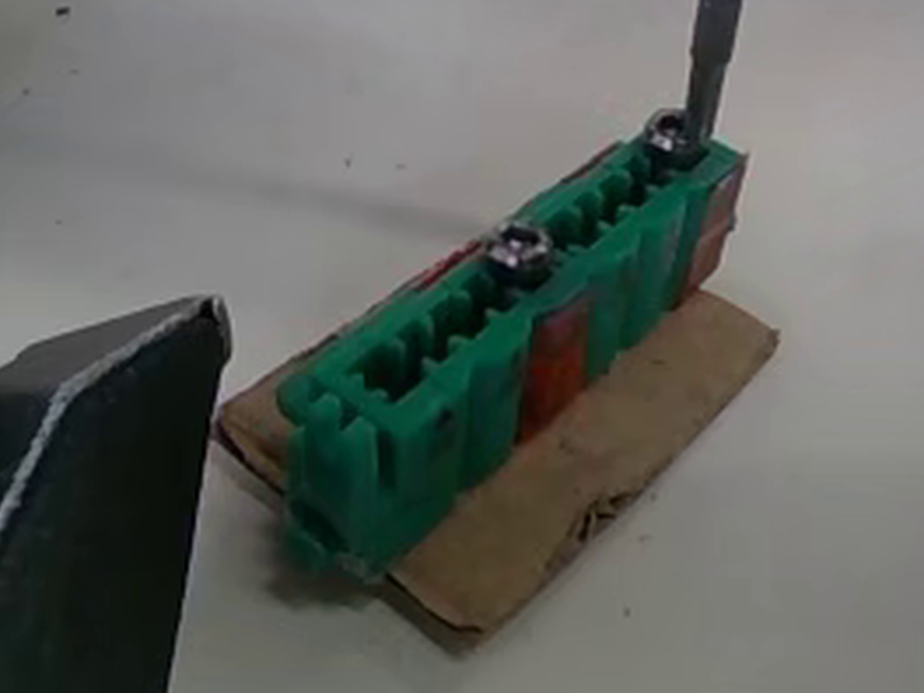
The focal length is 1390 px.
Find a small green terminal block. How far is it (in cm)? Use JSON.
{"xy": [414, 404], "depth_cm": 9.6}
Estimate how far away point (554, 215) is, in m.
0.110
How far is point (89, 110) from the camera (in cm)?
14.0
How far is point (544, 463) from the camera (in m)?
0.110
